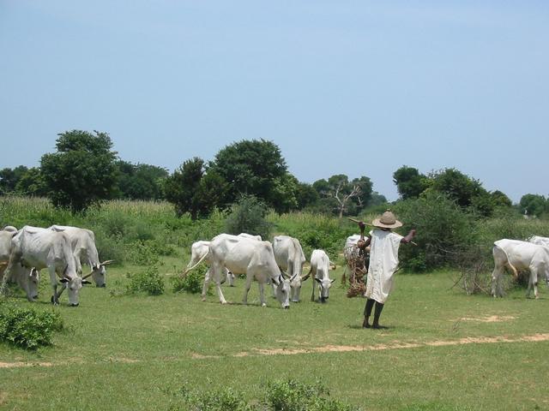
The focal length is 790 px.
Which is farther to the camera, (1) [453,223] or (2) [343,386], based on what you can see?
(1) [453,223]

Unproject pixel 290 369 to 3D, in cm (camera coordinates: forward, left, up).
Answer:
(1116, -22, -232)

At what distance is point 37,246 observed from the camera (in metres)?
18.3

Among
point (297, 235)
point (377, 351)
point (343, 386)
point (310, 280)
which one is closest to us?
point (343, 386)

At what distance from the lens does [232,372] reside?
10.9 meters

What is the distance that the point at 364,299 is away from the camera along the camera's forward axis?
2231cm

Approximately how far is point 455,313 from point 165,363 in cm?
1003

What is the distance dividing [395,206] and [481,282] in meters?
10.0

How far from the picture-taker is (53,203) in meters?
44.2

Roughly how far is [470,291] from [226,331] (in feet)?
38.1

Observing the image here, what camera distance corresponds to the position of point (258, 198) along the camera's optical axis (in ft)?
195

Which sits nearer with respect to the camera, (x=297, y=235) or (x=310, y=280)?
(x=310, y=280)

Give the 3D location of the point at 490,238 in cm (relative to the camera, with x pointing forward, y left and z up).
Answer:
(2919, -798, -122)

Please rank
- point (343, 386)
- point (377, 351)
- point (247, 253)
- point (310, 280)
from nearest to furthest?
point (343, 386), point (377, 351), point (247, 253), point (310, 280)

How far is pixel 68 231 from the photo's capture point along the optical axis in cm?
2395

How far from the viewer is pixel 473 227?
32406mm

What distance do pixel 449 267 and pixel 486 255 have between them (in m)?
4.97

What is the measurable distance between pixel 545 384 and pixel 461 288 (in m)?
14.6

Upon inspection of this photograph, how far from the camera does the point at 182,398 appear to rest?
871 cm

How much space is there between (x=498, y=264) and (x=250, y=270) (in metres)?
8.21

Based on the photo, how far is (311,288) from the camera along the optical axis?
84.6ft

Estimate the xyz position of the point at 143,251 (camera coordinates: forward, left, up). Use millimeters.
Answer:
(32094, 5318, -1866)

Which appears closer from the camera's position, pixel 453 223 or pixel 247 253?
pixel 247 253
